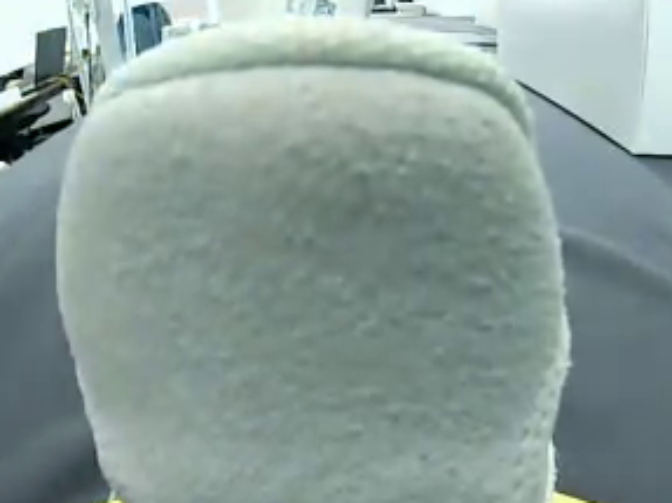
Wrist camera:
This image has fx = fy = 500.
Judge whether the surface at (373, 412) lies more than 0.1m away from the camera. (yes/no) no
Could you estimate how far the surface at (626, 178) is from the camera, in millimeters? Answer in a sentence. Looking through the camera, the surface at (626, 178) is about 302mm away.
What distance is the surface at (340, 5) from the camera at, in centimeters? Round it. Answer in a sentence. Looking through the camera, the surface at (340, 5) is about 15cm away.
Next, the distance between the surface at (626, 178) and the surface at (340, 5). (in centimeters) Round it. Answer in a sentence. The Euclidean distance from the surface at (626, 178) to the surface at (340, 5) measures 25cm.
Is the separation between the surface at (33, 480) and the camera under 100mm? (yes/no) no
